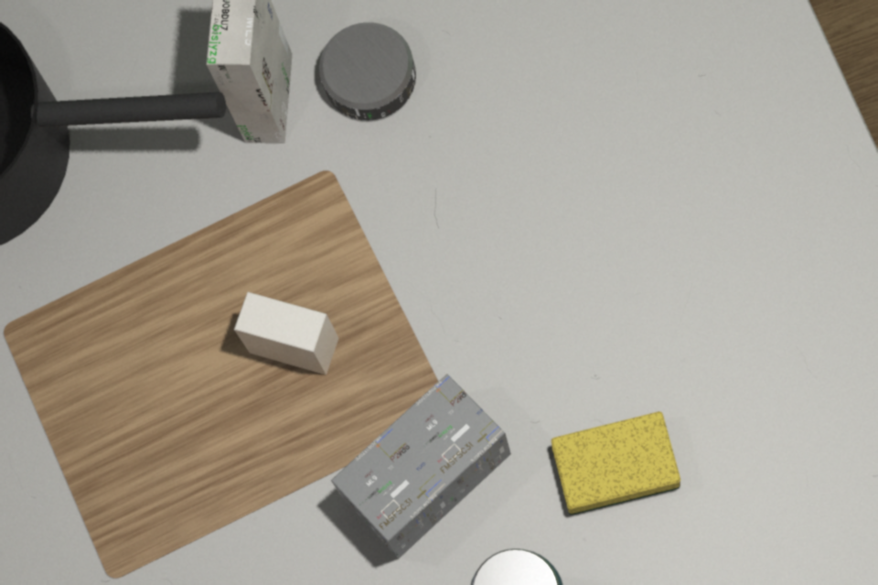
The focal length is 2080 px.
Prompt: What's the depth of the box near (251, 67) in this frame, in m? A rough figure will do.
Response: About 1.7 meters.

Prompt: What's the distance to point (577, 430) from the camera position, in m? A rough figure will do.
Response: About 1.8 meters.

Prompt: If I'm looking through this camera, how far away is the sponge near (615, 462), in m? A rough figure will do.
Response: About 1.7 meters.

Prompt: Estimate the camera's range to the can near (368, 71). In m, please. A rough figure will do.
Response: About 1.9 meters.

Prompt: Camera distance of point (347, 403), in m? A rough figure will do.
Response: About 1.8 meters.

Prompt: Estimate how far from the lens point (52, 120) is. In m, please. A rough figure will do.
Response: About 1.8 meters.

